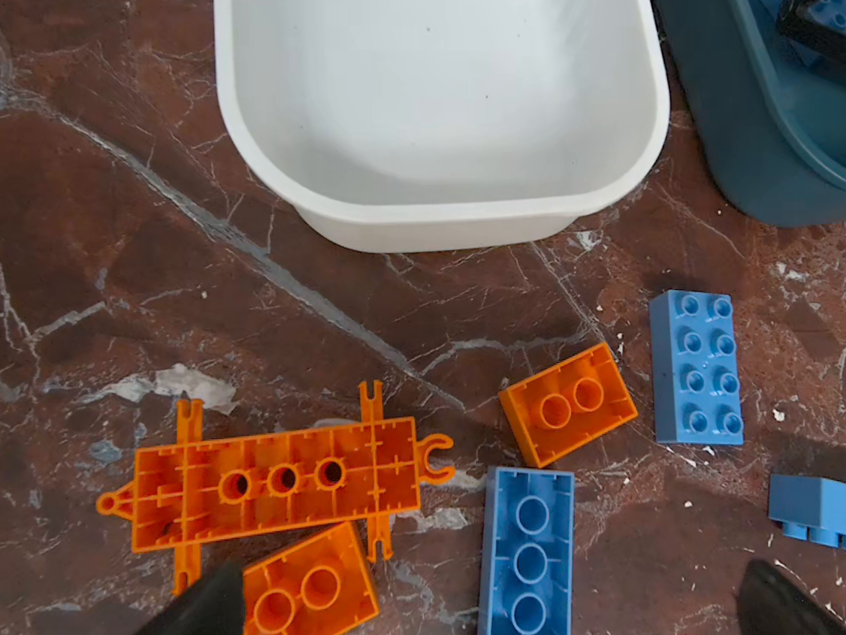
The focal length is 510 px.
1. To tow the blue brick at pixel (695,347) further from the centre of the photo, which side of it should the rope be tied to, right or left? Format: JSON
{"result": "right"}
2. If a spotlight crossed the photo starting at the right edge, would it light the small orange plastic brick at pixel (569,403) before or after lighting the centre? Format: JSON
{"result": "before"}
